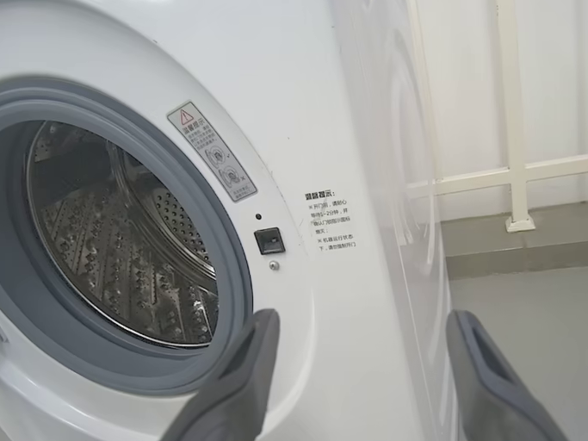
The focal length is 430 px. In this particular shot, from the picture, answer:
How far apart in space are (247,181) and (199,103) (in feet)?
0.205

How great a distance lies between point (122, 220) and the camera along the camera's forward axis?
734 millimetres

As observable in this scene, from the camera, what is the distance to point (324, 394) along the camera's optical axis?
14.02 inches

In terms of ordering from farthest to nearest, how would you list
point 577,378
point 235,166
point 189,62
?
point 577,378, point 235,166, point 189,62

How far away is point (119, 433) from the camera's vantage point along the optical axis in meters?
0.505

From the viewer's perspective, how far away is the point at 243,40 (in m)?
0.268

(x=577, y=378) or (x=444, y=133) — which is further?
(x=444, y=133)

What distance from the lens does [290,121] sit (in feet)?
0.906

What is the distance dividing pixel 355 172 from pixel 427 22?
0.749 meters

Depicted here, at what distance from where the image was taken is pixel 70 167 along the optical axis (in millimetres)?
657

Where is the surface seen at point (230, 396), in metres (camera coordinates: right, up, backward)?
(-0.011, -0.031, -0.074)

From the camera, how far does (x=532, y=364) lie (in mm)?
669

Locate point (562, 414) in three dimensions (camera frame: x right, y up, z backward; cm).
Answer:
(40.3, -29.2, -56.1)

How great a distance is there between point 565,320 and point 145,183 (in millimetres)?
799

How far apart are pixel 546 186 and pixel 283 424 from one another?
35.74 inches

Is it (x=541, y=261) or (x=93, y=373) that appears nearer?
(x=93, y=373)

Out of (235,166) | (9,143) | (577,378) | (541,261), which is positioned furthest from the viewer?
(541,261)

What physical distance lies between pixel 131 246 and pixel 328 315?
499 millimetres

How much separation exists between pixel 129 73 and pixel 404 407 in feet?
1.092

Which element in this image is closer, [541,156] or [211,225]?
[211,225]

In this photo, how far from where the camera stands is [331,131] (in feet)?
0.882

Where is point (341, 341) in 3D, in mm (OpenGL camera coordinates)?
(38, -97, -328)

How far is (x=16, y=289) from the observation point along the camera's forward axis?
1.607ft
